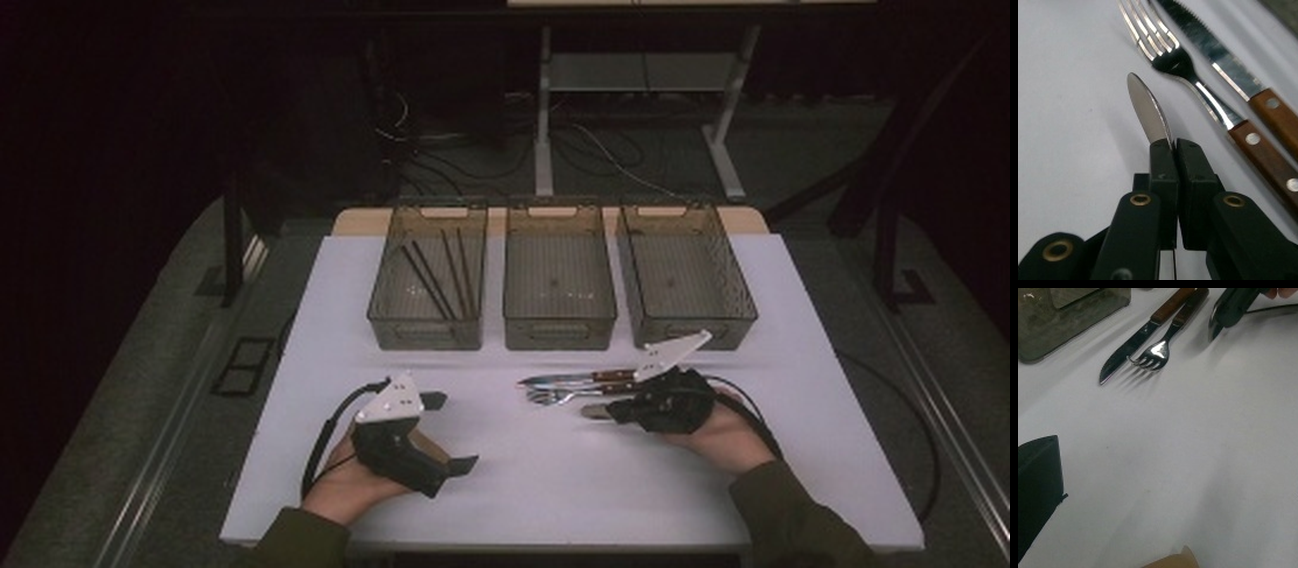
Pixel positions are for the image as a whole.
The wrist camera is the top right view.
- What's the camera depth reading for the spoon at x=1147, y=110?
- 114 millimeters
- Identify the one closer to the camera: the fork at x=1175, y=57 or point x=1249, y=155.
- Point x=1249, y=155
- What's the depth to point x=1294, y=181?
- 113 millimeters
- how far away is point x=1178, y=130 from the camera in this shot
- 136 millimeters
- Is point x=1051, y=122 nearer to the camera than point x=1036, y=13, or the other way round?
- Point x=1051, y=122
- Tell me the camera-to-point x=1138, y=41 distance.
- 163 millimeters
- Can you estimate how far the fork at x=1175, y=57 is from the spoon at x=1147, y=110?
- 55 millimeters
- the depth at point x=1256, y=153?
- 120 millimeters
